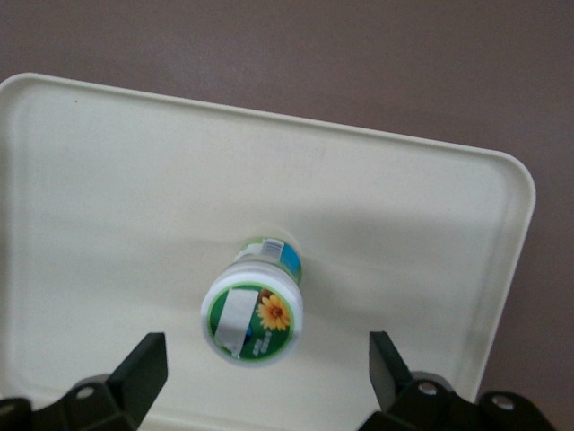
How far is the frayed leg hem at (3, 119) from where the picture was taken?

frayed leg hem not found

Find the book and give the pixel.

not visible

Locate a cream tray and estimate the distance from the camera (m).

(108, 180), 0.255 m

